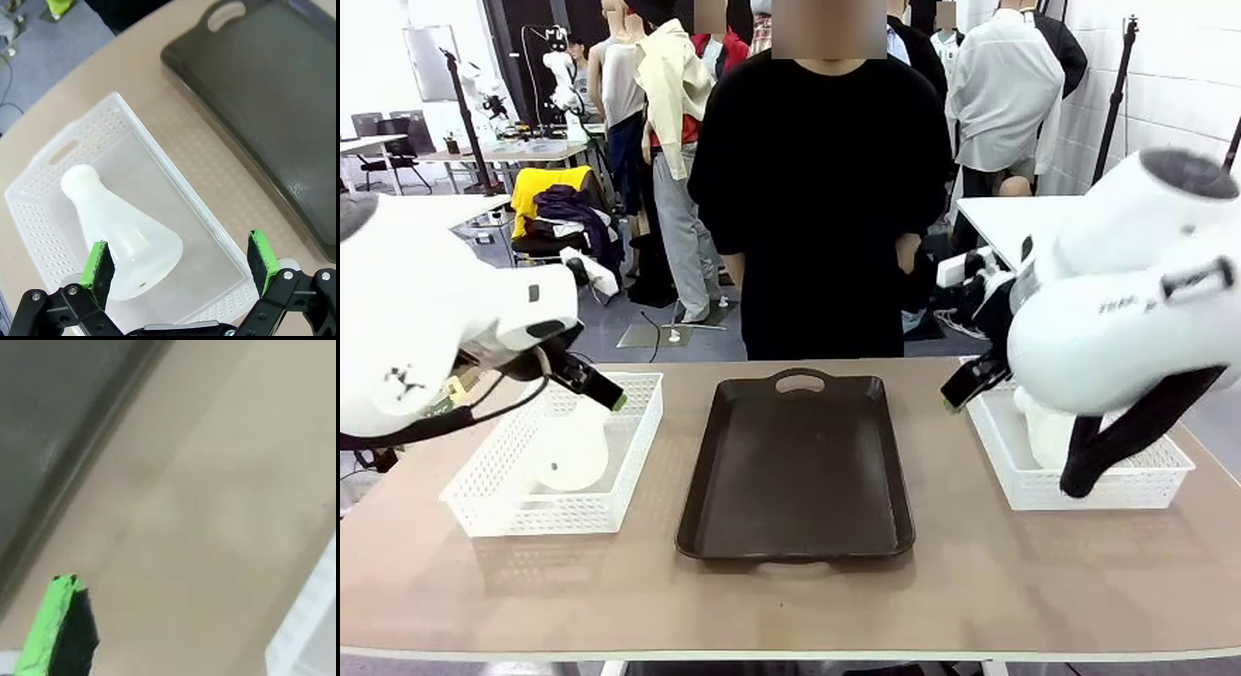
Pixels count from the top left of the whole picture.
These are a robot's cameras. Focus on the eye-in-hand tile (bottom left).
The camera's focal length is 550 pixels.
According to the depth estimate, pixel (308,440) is 0.298 m from the camera.
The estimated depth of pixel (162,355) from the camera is 0.302 m.
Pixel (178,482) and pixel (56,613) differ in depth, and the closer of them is pixel (56,613).
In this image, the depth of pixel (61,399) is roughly 0.297 m.
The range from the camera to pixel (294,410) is 0.299 m.
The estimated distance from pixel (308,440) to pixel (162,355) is 0.095 m.
